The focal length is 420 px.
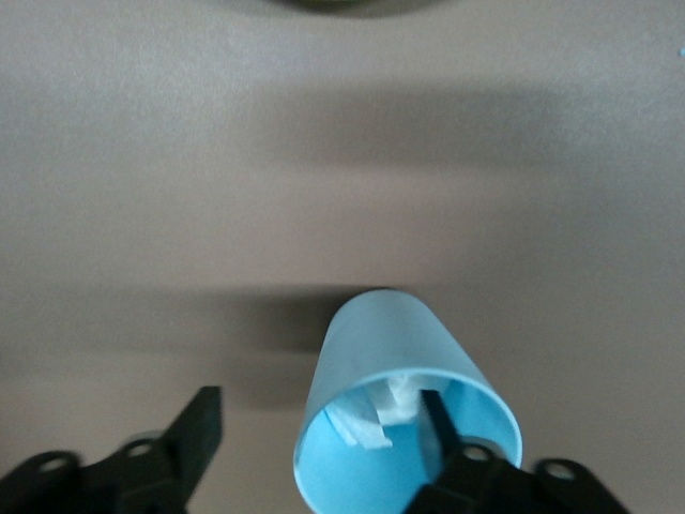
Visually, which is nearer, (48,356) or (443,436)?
(443,436)

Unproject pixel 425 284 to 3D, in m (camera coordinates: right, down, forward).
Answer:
(0.038, 0.011, 0.200)

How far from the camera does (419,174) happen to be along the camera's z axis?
0.181m

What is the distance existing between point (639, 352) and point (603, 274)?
0.178ft

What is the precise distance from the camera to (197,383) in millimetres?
216

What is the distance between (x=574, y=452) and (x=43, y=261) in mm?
300

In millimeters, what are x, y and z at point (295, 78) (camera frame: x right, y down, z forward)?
(-20, -74, 166)

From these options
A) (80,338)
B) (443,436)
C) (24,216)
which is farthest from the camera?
(80,338)

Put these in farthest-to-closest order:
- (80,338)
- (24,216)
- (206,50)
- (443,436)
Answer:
(80,338)
(24,216)
(206,50)
(443,436)

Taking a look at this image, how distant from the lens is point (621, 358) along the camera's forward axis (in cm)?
21.9

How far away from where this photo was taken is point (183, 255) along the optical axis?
0.191 meters

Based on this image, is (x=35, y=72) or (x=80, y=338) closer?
(x=35, y=72)

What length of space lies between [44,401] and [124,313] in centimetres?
7.3

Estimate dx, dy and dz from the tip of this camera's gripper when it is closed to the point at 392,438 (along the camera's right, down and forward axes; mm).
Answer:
(31, 15, 16)

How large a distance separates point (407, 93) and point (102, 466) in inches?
6.47

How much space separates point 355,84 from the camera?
6.60 inches

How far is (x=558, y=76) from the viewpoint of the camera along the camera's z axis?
0.554 feet

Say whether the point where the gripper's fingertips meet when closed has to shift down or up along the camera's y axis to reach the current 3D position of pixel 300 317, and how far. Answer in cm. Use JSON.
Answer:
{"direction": "up", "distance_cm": 3.5}

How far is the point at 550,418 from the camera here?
0.231 m

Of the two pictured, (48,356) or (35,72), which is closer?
(35,72)

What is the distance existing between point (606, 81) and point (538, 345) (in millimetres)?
126

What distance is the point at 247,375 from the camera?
0.707 feet

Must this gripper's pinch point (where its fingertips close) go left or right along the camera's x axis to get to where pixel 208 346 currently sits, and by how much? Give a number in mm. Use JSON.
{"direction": "left", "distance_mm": 59}

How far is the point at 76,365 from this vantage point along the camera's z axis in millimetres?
210

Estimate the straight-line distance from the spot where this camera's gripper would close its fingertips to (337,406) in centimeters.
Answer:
1.1

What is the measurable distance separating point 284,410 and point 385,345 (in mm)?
113

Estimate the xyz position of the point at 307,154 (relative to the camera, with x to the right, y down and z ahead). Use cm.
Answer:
(-1.6, -4.6, 17.7)
